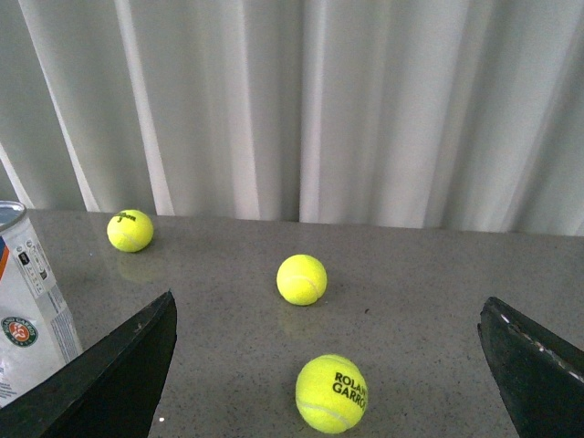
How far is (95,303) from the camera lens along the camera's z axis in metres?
0.498

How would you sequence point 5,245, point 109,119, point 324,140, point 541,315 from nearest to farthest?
point 5,245
point 541,315
point 324,140
point 109,119

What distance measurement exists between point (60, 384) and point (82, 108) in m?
0.670

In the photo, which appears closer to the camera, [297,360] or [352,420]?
[352,420]

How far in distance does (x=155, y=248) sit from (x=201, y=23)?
1.196ft

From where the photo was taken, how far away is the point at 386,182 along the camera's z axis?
0.656m

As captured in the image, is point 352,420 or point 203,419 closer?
point 352,420

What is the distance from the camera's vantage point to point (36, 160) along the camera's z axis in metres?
0.684

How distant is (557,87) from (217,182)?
57.4cm

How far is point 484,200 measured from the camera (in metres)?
0.652

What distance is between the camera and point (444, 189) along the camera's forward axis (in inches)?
26.26

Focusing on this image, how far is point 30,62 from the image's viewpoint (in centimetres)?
58.9

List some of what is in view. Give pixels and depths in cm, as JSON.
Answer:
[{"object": "can", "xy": [28, 302], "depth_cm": 27.0}, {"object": "ball", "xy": [331, 394], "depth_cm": 31.9}]

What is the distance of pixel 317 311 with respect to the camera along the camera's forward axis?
48.6 cm

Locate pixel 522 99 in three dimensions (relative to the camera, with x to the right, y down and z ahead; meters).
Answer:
(0.351, -0.188, 0.549)

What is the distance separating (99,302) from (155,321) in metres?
0.485

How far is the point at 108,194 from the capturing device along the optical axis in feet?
2.329

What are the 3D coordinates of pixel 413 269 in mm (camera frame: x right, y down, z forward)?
(189, 72, 565)
